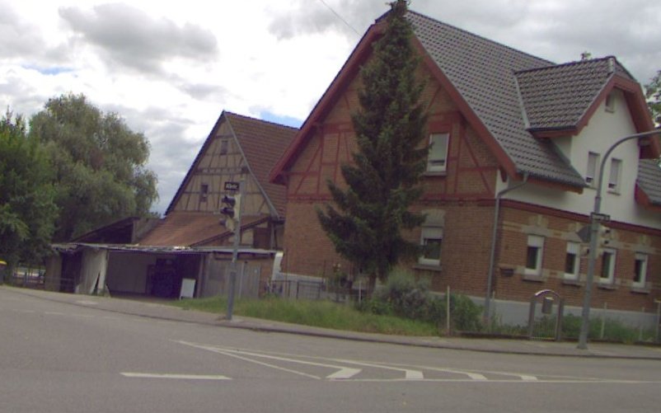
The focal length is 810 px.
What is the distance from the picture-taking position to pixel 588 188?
28.0 metres

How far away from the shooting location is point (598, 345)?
85.1 ft

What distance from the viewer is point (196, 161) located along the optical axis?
51312mm

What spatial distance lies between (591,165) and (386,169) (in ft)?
25.2

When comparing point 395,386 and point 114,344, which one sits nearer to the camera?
point 395,386

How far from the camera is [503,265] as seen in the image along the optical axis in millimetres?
26560

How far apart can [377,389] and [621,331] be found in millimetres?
19328

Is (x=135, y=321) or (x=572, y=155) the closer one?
(x=135, y=321)

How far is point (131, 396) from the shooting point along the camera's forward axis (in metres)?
7.96

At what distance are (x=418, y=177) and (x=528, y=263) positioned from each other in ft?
14.8

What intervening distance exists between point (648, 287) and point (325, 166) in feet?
40.4

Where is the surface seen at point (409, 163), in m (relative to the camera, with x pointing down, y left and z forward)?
(-1.28, -2.35, 27.06)

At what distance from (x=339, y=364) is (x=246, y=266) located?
27.4 m

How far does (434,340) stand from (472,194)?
7478 mm

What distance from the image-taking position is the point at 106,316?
19.6 m

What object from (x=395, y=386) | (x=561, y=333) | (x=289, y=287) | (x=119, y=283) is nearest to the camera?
(x=395, y=386)

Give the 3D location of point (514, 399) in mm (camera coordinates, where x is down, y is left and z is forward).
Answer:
(2573, -2460, 11869)

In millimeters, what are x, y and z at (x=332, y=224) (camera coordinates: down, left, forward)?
(563, 17, 26235)

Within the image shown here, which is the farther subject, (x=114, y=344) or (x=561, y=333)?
(x=561, y=333)

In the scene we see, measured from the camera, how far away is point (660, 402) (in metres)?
14.0

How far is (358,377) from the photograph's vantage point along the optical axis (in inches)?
478

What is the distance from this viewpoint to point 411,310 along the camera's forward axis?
22.9 metres

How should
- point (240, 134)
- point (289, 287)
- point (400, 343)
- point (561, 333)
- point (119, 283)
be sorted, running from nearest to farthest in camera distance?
point (400, 343) → point (561, 333) → point (289, 287) → point (119, 283) → point (240, 134)
